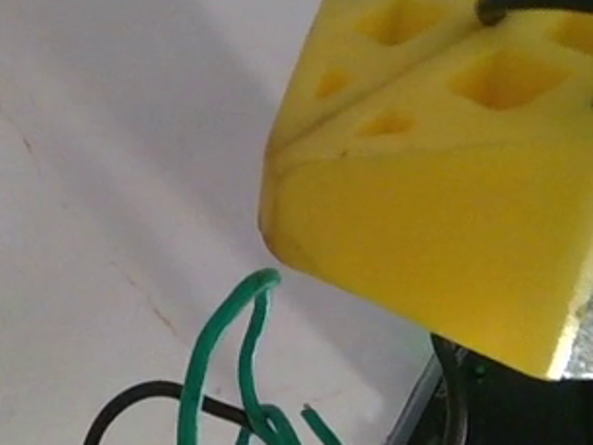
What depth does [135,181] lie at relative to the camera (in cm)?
26.3

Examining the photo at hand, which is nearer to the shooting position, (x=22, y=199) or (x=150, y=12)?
(x=22, y=199)

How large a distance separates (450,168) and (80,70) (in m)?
0.20

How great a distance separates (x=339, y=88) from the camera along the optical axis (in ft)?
0.33

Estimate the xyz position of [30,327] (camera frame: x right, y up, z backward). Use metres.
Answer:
(-0.079, -0.031, -0.217)

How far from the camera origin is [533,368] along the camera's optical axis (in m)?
0.10

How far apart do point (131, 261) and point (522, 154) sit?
190mm

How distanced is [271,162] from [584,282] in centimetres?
3.7

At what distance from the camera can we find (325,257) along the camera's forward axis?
9.4 centimetres

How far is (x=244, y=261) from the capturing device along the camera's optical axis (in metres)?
0.30

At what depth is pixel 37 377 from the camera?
216 millimetres

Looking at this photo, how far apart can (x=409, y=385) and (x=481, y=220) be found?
302 millimetres

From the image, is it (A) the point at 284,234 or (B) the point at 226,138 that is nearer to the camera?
(A) the point at 284,234

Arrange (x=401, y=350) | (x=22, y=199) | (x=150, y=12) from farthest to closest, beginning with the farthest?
(x=401, y=350)
(x=150, y=12)
(x=22, y=199)

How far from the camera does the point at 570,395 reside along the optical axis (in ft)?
1.17

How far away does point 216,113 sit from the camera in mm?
308

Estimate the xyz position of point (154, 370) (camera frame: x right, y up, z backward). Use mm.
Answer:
(-48, -49, -252)

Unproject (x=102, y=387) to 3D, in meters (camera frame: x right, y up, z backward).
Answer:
(-0.061, -0.052, -0.234)

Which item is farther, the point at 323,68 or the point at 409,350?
the point at 409,350

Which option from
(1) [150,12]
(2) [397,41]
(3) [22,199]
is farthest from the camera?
(1) [150,12]

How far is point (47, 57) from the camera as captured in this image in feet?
0.80

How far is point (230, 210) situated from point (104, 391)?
9.5 centimetres

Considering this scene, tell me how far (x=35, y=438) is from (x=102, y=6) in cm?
15.2
